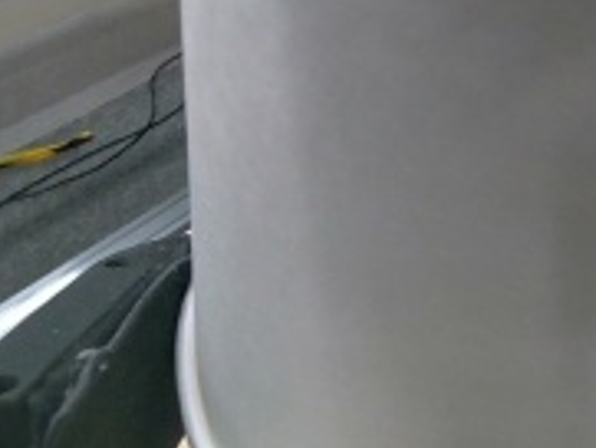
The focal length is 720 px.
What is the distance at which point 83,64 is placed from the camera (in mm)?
1945

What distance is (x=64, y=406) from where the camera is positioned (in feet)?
0.24

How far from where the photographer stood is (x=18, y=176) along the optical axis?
1625mm

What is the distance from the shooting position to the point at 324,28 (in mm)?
49

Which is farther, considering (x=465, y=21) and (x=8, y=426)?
(x=8, y=426)

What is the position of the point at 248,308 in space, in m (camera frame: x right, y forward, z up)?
(-0.004, 0.067, -0.008)

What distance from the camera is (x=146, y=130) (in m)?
1.75

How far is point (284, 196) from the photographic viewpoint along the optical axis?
5.8 centimetres

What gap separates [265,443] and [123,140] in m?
1.70

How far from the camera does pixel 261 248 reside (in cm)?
6.2

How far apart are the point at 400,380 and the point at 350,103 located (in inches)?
0.91

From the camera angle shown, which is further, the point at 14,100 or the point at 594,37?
the point at 14,100

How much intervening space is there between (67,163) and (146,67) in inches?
16.21

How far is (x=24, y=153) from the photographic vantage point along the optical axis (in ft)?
5.48

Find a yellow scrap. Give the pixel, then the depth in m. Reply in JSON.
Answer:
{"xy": [21, 156], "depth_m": 1.664}

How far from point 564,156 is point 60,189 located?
5.356 ft

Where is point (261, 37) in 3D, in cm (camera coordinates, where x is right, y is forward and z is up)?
(-0.2, 5.4, 1.4)
